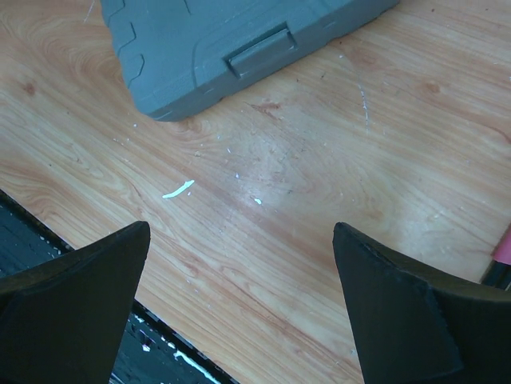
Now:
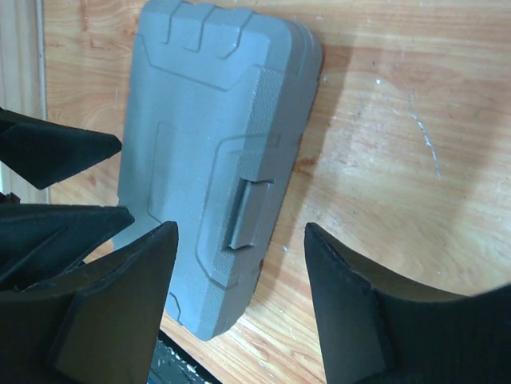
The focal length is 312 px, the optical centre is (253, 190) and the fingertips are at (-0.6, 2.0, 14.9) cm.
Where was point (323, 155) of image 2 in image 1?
[288, 103]
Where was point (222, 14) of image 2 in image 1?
out of view
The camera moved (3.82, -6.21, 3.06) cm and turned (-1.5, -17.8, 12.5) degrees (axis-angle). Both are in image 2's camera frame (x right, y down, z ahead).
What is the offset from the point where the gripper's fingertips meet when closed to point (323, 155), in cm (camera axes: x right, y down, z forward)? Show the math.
Match in image 1: (288, 103)
Lens distortion: small
Corrected for the turn = (288, 103) rotated by (1.5, 17.8, -12.5) degrees = (370, 70)
Disparity in y = 70 − 155 = -85 px
Pixels from centre = 70 − 190 = -120 px
Depth = (focal length × move down − pixels from centre × move ahead) / disparity = (312 × (-6.21) − (-120) × 3.06) / (-85) = (-1937.52 − (-367.2)) / (-85) = -1570.32 / (-85) = 18.5 cm
Right of the camera = (x − centre x) × depth / focal length = (323 − 253) × 18.5 / 312 = 4.2 cm
Down from the camera = (y − centre y) × depth / focal length = (155 − 190) × 18.5 / 312 = -2.1 cm
From the fingertips = (right, down, depth) − fingertips = (4.2, -2.1, 18.5) − (-0.6, 2.0, 14.9) = (4.8, -4.1, 3.6) cm
Between the fingers? no
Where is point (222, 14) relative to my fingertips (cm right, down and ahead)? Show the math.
Match in image 1: out of view, so can't triangulate
Depth by eye ≈ 15.2 cm
Right of the camera = (x − centre x) × depth / focal length = (222 − 253) × 15.2 / 312 = -1.5 cm
Down from the camera = (y − centre y) × depth / focal length = (14 − 190) × 15.2 / 312 = -8.6 cm
From the fingertips = (right, down, depth) − fingertips = (-1.5, -8.6, 15.2) − (-0.6, 2.0, 14.9) = (-0.9, -10.6, 0.3) cm
Between the fingers? no
